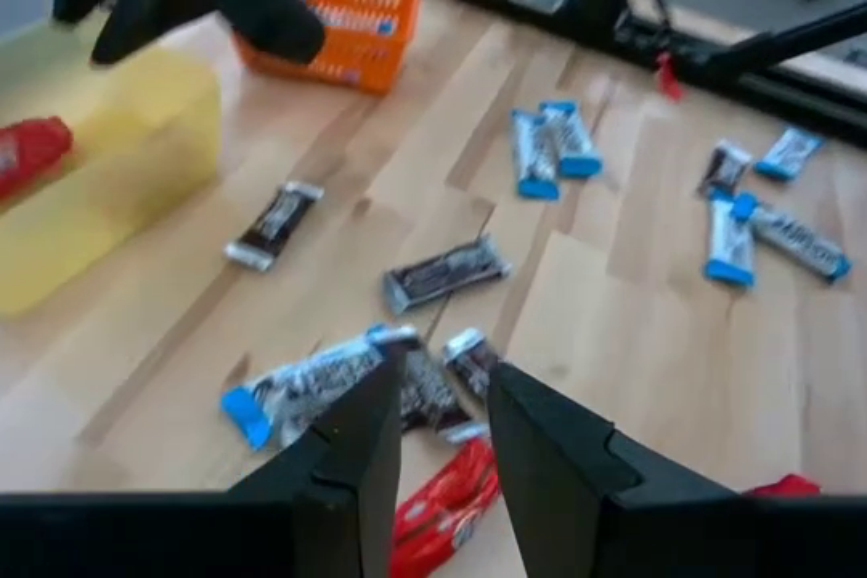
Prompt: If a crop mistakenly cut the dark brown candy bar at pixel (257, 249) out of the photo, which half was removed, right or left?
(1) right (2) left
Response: (2)

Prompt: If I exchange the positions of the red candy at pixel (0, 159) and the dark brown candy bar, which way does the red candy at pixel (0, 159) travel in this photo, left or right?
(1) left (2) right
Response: (2)

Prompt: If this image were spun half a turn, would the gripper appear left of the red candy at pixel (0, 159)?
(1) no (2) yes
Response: (2)

